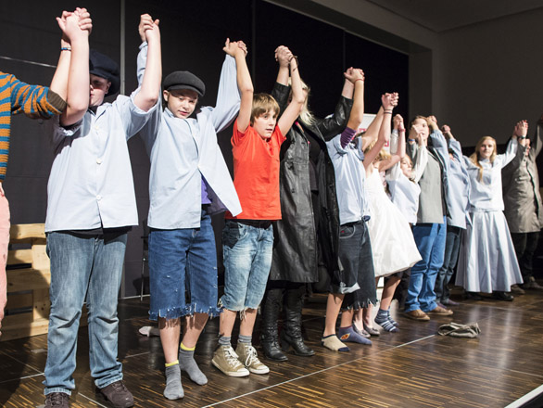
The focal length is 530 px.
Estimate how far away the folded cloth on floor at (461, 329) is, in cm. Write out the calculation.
Opposite edges: (437, 329), (481, 331)
Real size ~ 28.9 cm
Size in the image = sqrt((481 - 437)**2 + (331 - 329)**2) = 44 px
Distance = focal length * real size / size in the image = 530 * 28.9 / 44 = 348.1 cm
